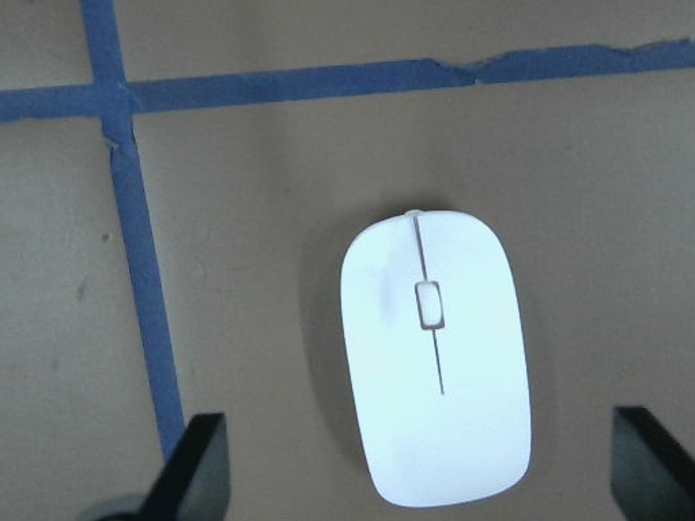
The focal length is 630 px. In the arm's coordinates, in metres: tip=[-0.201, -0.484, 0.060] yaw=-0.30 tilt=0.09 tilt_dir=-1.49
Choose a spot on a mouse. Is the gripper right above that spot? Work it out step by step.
Mouse: at (430, 312)
Going straight down, the gripper lands at: (401, 351)
Error right in the picture ≈ 0.009 m
Error up in the picture ≈ 0.013 m
Picture right, in the arm's axes = (cos(yaw), sin(yaw)) = (cos(-0.30), sin(-0.30)) = (0.955, -0.296)
Picture up, in the arm's axes = (-sin(yaw), cos(yaw)) = (0.296, 0.955)
Move = error right · picture right + error up · picture up = 0.009 · (0.955, -0.296) + 0.013 · (0.296, 0.955) = (0.012, 0.010) m
Target = tip + move = (-0.201, -0.484) + (0.012, 0.010) = (-0.189, -0.474) m
Length of the move = √(0.012² + 0.010²) = 0.016 m
Lined up (within 0.02 m)? 0.016 < 0.02, so yes
